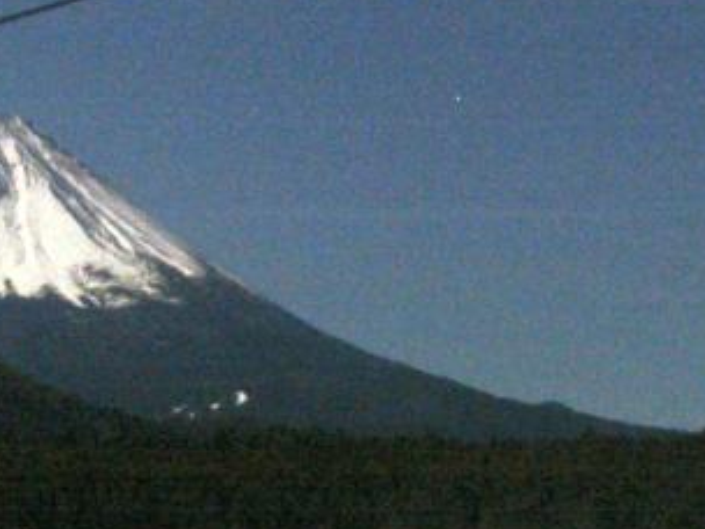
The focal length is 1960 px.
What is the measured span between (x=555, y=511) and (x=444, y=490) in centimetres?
346

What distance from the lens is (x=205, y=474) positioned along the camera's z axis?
5683 cm

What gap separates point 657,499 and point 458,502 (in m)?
5.48

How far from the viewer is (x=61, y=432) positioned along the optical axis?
207ft

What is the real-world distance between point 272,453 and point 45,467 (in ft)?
22.6

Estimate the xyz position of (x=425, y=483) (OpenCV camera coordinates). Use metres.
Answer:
(2.09, 6.29, 56.21)

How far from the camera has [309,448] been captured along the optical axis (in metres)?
59.0

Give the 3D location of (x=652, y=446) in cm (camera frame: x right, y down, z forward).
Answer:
(869, 529, 5740)

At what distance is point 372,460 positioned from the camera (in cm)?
5825

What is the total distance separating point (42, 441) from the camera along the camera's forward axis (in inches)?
2361

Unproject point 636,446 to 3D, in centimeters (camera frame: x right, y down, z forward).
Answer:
(835, 537, 5822)

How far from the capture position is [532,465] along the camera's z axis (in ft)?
183

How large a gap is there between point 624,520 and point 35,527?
52.5 feet

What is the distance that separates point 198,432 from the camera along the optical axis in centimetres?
6681

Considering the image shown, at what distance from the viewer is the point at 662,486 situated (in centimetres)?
5399

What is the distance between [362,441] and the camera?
198 ft

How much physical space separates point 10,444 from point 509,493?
51.0 feet

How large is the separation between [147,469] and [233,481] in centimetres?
283
